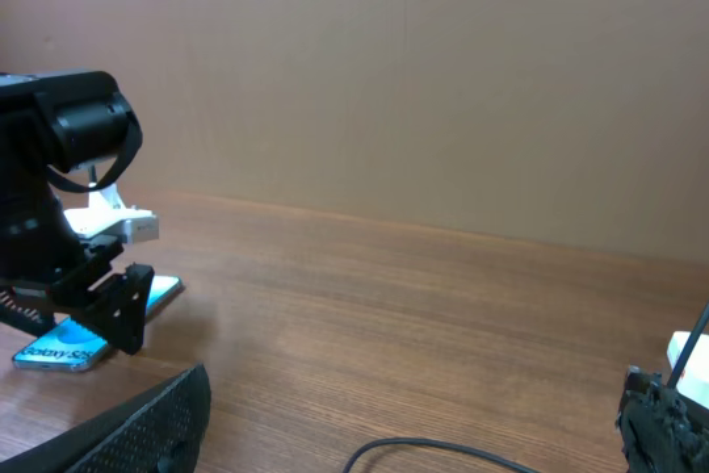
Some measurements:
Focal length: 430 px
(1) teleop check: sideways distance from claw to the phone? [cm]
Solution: Left: 30.2 cm
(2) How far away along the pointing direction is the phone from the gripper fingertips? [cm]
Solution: 21.4 cm
